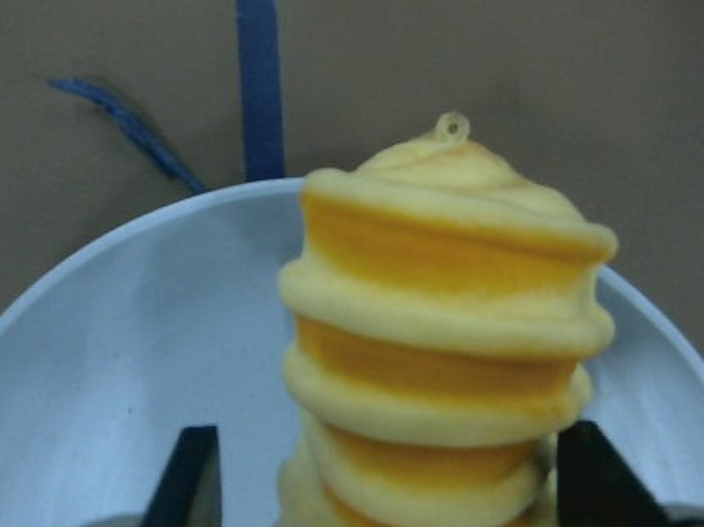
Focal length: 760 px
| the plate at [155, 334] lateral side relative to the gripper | Left. |
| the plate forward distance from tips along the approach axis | 1.1 inches. |
